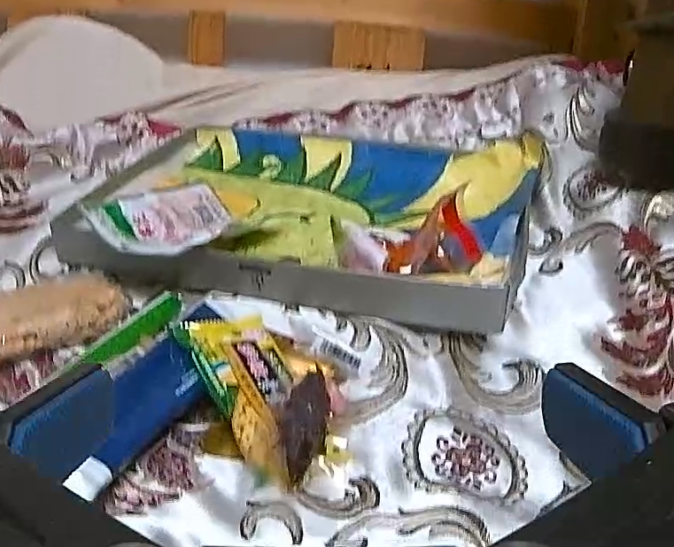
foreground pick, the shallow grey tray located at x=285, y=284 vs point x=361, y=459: point x=361, y=459
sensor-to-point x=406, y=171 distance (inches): 24
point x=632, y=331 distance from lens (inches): 16
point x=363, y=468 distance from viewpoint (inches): 13
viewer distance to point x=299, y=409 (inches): 13
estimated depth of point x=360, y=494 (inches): 12
